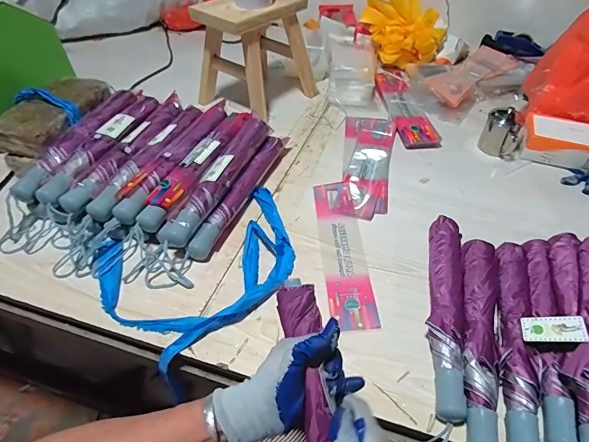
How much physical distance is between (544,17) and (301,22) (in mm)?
725

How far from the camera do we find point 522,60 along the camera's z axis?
3.498 ft

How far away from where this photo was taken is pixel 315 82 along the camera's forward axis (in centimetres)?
100.7

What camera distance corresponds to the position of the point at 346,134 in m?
0.872

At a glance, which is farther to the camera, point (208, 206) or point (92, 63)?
point (92, 63)

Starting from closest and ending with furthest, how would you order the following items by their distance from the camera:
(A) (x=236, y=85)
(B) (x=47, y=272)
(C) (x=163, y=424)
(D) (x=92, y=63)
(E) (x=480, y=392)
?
(C) (x=163, y=424) → (E) (x=480, y=392) → (B) (x=47, y=272) → (A) (x=236, y=85) → (D) (x=92, y=63)

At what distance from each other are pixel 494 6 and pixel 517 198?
0.664m

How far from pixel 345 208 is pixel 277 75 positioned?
55.9 centimetres

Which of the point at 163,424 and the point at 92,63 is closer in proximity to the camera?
the point at 163,424

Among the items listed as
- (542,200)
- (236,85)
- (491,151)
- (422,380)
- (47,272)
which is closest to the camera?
(422,380)

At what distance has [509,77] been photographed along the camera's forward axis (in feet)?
3.296

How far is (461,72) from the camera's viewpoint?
99.1cm

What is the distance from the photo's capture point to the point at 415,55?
1042 mm

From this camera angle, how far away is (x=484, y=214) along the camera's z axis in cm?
70.0

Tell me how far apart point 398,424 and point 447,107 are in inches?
31.76

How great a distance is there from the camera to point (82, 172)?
67.2cm

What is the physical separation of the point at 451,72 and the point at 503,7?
274mm

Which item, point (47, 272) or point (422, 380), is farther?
point (47, 272)

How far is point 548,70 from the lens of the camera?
2.629 feet

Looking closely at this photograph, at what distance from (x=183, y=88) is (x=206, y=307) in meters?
0.732

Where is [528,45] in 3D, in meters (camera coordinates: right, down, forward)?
(0.699, -0.523, 1.045)

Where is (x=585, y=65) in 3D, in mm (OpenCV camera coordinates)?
(632, -338, 745)

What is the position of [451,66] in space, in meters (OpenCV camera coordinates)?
(0.456, -0.445, 1.032)
